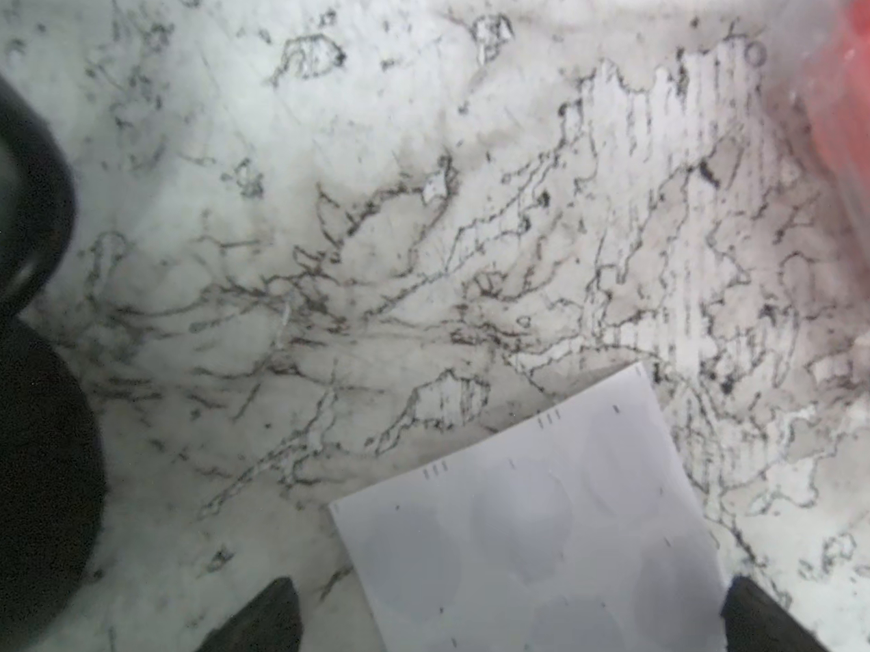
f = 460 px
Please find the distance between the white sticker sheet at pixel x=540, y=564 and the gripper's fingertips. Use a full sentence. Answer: The distance from the fingertips to the white sticker sheet at pixel x=540, y=564 is 0.010 m.
